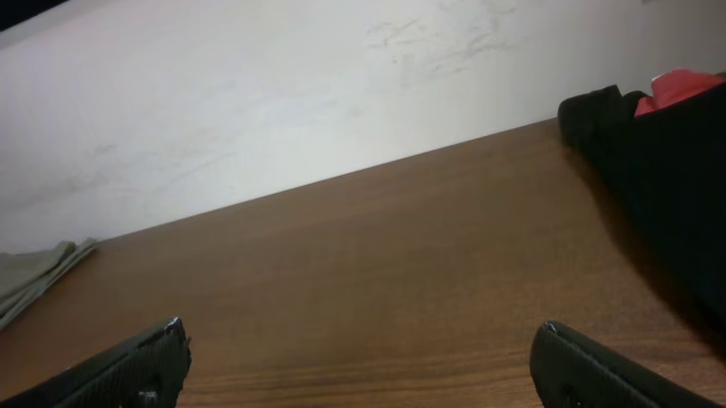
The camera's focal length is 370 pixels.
lateral correction for the black fabric near (653, 153): Right
sensor-to-black fabric near (653, 153) distance: 37.2 centimeters
